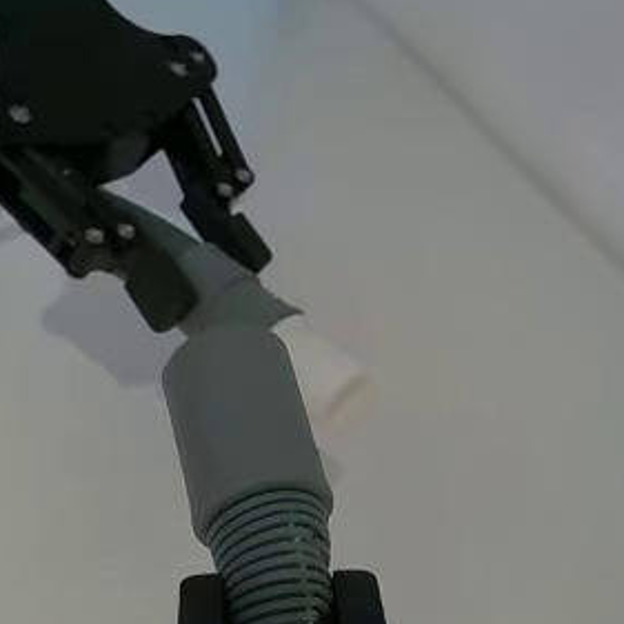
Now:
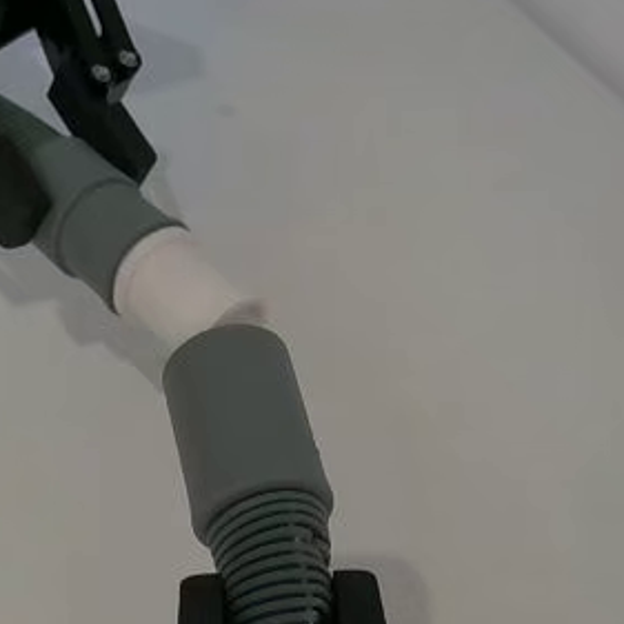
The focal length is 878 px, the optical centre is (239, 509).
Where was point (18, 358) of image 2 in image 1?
[67, 484]
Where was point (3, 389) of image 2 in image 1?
[52, 512]
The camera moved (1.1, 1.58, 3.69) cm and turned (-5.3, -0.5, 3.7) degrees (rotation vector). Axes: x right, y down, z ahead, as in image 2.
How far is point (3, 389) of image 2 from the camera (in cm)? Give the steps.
Same point in image 1: (52, 512)
Lens distortion: small
Corrected for the turn = (52, 512) rotated by (5.3, 0.5, -3.7) degrees = (57, 443)
Disparity in x = 57 - 3 = 54 px
Pixels from centre = 57 - 239 = -182 px
Depth = (focal length · move right - pixels from centre · move ahead) / disparity = (878 · 1.1 - (-182) · 3.69) / 54 = (965.8 - (-671.58)) / 54 = 1637.38 / 54 = 30.3 cm
